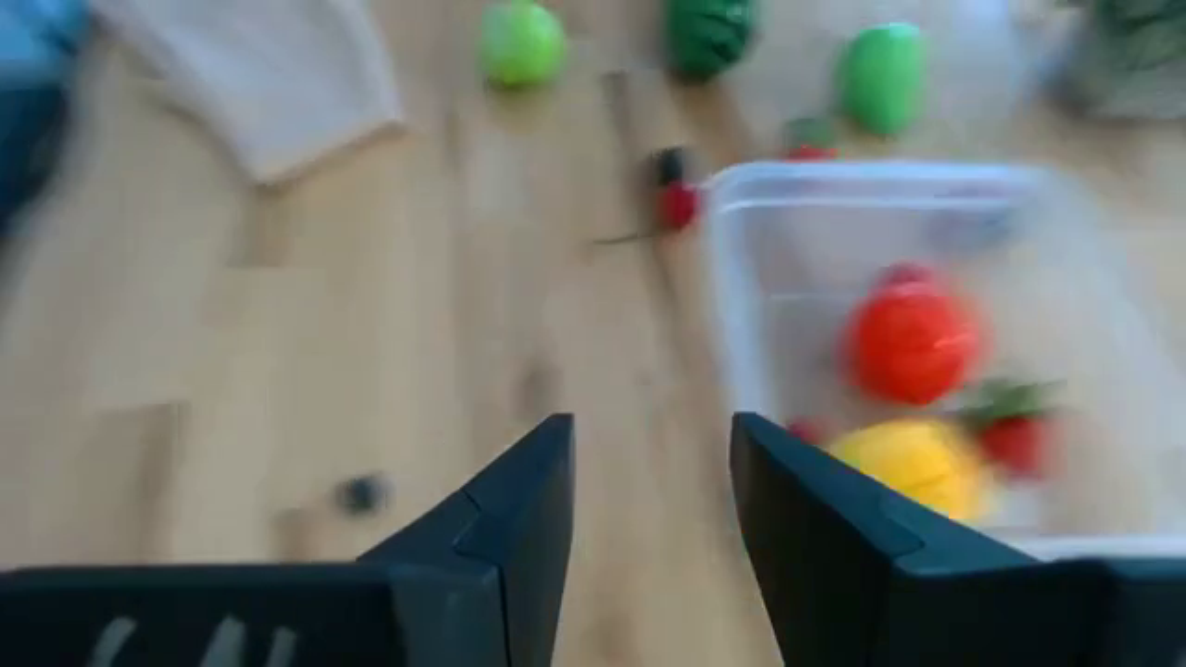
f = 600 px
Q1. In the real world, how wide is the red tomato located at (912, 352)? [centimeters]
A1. It's about 5.3 cm across.

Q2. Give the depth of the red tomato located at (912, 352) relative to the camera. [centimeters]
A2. It's roughly 25.6 cm from the lens.

